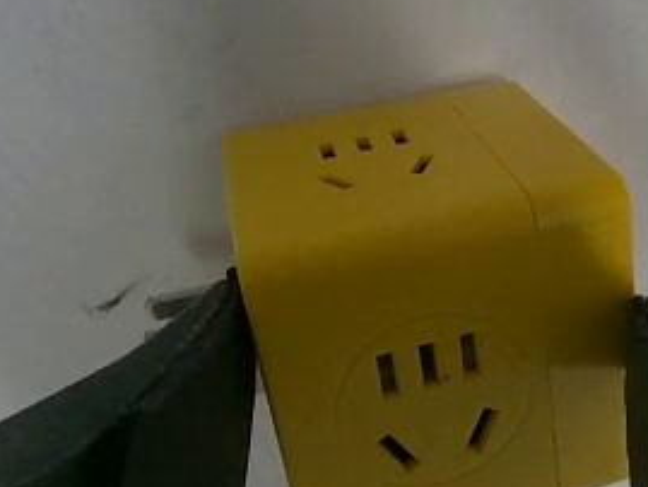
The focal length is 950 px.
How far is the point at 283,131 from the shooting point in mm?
174

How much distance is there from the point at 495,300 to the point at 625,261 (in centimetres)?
2.0

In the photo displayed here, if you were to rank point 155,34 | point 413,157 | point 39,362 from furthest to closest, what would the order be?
point 39,362 → point 155,34 → point 413,157

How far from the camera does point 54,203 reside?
0.589ft

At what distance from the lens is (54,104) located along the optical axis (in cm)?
17.2

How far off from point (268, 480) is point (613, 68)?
11.7 centimetres

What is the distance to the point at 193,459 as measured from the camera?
11.1cm

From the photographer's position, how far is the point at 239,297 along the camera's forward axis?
0.141 metres

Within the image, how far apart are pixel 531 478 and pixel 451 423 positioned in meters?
0.018

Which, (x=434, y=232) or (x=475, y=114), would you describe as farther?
(x=475, y=114)

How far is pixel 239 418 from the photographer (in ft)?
0.409

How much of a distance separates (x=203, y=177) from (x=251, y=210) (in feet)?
0.148

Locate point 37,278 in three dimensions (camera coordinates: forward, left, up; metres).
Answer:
(0.185, 0.052, -0.006)

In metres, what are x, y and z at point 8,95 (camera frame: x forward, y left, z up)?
(0.170, 0.053, 0.025)

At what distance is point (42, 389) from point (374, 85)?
0.285 ft

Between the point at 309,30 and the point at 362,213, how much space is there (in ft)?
0.181

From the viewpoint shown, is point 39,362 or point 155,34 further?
point 39,362

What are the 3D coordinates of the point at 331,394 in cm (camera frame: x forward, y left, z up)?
(13.4, -0.1, -2.1)

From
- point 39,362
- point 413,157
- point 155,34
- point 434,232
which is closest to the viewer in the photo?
point 434,232

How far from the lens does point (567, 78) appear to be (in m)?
0.186

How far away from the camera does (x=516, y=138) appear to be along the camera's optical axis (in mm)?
148

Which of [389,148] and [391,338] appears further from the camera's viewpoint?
[389,148]

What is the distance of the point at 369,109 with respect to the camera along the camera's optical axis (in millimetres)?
177
